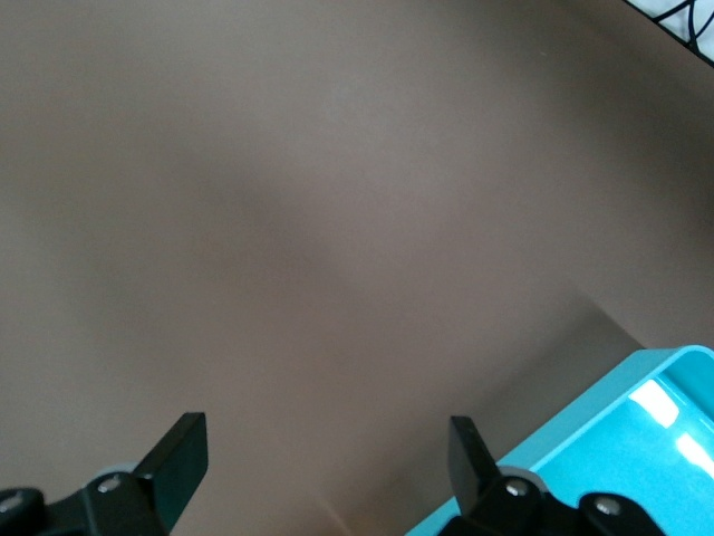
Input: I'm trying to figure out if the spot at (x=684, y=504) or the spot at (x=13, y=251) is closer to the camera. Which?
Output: The spot at (x=684, y=504).
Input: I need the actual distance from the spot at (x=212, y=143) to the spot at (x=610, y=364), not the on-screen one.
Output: Approx. 48.6 cm.
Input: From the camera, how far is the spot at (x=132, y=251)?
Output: Approx. 53.5 cm.
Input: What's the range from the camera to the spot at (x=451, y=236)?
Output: Approx. 43.3 cm.
